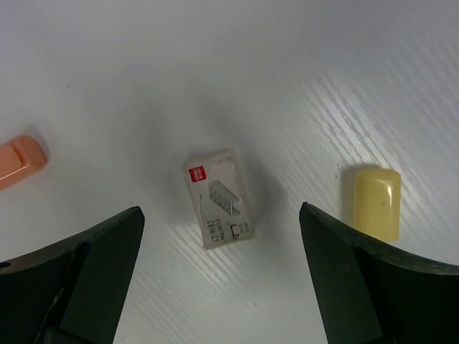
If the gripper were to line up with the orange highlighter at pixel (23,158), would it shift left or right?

The orange highlighter at pixel (23,158) is positioned to the gripper's left.

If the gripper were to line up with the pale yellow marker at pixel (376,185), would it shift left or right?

The pale yellow marker at pixel (376,185) is positioned to the gripper's right.

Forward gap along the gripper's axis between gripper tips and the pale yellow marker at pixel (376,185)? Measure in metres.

Counting only the direction the gripper points, the pale yellow marker at pixel (376,185) is ahead of the jaw tips by 0.009 m.

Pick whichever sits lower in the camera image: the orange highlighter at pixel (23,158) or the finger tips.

The finger tips are lower in the camera image.

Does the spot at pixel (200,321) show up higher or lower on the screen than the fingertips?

The spot at pixel (200,321) is lower in the shot.

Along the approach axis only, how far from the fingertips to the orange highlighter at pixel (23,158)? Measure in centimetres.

Ignoring sideways offset, the orange highlighter at pixel (23,158) is ahead of the fingertips along the gripper's pointing direction by 3.4 cm.

